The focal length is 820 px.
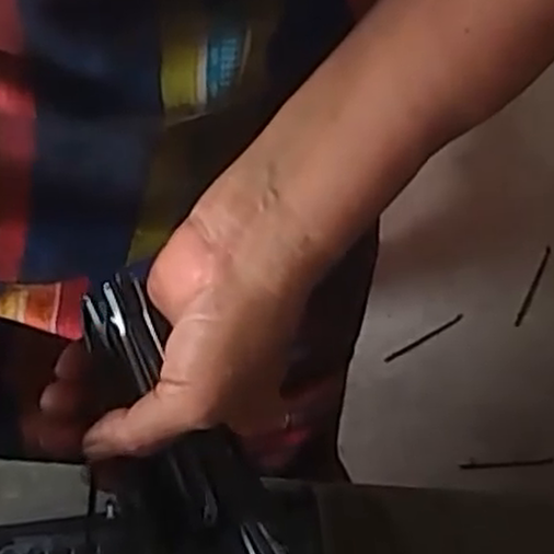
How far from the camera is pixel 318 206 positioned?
321 mm

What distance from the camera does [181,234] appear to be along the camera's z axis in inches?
13.19

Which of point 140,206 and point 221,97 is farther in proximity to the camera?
point 140,206

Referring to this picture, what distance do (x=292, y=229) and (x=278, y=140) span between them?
0.040 metres

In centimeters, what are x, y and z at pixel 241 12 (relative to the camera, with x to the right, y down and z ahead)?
(-1.4, -10.3, 31.9)

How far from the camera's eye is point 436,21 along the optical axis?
1.063 ft

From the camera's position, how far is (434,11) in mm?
325

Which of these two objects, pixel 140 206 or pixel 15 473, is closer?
pixel 140 206

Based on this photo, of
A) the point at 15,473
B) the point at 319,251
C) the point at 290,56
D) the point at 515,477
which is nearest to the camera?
the point at 319,251

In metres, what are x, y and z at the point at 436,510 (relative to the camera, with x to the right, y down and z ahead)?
(0.089, 0.131, 0.461)

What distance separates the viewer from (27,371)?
52.3 centimetres

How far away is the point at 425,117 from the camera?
0.329m

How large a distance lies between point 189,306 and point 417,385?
27.05 inches

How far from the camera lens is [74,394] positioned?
0.354 meters

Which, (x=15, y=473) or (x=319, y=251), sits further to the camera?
(x=15, y=473)

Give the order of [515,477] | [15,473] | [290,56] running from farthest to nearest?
1. [515,477]
2. [15,473]
3. [290,56]

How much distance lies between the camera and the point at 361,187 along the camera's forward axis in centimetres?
32.3

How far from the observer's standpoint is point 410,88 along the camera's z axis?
324mm

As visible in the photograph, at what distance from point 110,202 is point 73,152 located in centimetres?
4.6

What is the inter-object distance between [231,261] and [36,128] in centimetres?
9.2

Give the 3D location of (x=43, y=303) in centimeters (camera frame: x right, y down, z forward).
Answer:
(-13.1, 1.5, 46.3)

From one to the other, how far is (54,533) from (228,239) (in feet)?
0.536

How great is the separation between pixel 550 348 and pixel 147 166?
0.740 m
